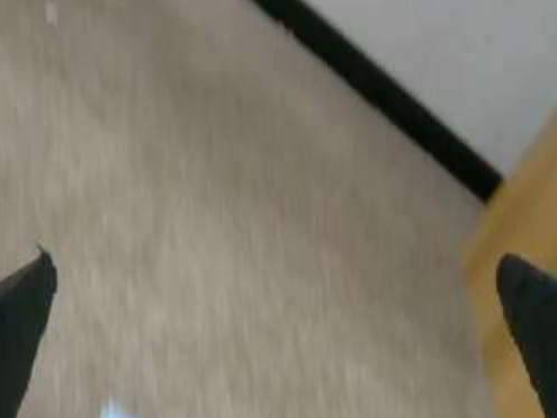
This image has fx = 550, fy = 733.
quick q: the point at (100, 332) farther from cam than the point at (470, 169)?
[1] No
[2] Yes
1
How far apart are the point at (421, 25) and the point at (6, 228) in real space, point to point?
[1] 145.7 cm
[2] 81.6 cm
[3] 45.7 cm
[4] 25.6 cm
2
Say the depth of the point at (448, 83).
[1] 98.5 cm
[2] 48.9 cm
1
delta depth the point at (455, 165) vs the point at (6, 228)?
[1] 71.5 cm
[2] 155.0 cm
1
